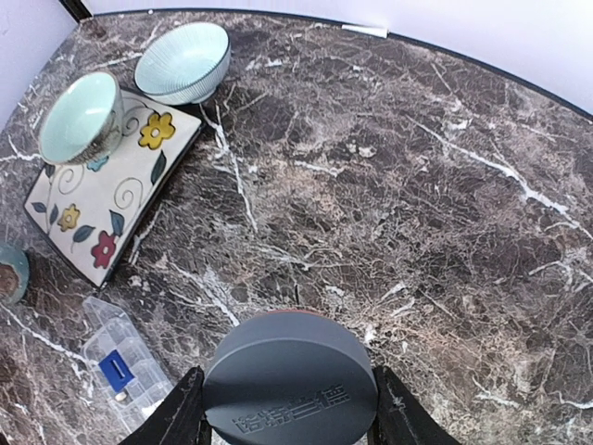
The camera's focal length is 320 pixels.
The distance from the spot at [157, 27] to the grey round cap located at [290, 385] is 0.530m.
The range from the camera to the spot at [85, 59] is 0.427m.
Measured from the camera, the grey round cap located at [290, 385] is 0.077m away.
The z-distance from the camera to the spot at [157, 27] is 0.411m.
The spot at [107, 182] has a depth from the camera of 0.318m.
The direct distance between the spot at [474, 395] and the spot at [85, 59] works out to 0.703m.
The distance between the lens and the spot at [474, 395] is 0.208m.
